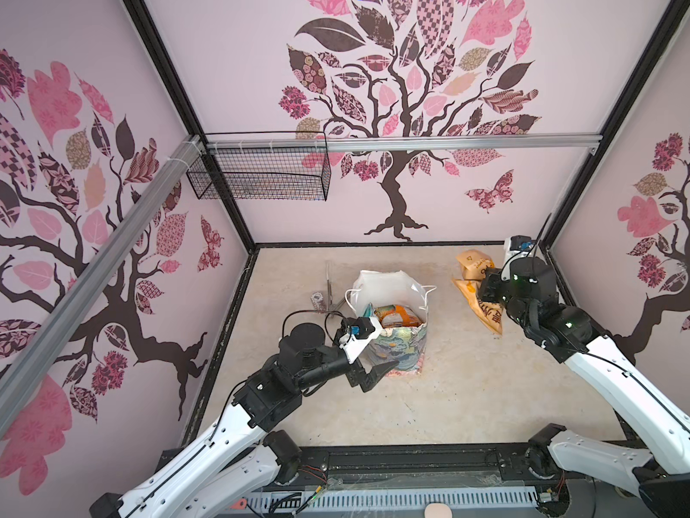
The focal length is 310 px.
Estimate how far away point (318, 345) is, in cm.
50.4
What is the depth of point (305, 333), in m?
0.520
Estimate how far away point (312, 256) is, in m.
1.211
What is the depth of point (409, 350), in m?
0.783
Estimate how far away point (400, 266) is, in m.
1.172
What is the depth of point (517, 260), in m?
0.550
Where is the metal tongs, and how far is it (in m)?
(328, 284), 1.095 m
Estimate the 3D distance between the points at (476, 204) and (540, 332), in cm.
74.8
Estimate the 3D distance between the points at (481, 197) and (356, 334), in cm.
81.4
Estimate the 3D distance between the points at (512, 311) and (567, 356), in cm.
11.6
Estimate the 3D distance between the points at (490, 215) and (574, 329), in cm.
77.5
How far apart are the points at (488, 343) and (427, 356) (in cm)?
19.5
